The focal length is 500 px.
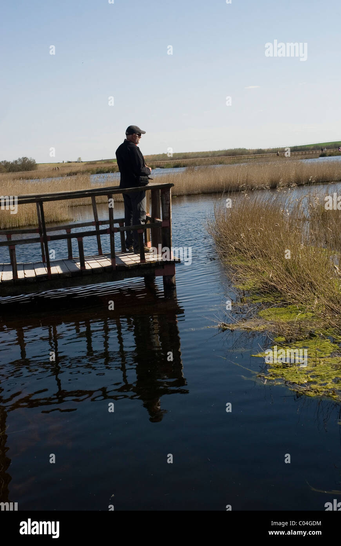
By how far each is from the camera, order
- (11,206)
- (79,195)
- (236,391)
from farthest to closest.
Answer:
(11,206) → (79,195) → (236,391)

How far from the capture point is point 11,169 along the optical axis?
193 feet

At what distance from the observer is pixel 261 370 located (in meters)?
5.30

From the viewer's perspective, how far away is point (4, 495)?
362 centimetres

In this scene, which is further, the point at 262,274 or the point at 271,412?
the point at 262,274

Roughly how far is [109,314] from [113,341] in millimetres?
1266

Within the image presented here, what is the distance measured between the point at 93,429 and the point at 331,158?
53.1m

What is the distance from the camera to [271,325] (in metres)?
6.50

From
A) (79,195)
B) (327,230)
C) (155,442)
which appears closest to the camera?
(155,442)

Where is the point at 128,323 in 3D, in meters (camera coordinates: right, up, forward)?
(-0.61, -0.73, 7.33)

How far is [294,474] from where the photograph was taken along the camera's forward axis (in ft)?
11.9

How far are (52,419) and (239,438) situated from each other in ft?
5.71

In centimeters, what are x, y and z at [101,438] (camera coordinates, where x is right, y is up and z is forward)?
(-58, -140, 427)

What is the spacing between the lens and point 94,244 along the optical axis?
14102 millimetres

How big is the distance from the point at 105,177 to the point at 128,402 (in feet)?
128

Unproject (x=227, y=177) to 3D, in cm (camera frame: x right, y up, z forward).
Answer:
(302, 506, 2684)

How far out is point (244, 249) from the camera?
1057cm

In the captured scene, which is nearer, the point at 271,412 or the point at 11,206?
the point at 271,412

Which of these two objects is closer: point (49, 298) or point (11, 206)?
point (49, 298)

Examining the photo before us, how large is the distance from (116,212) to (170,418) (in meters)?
19.4

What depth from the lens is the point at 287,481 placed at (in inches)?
139

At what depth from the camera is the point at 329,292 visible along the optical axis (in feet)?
20.5

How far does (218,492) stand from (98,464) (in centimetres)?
99
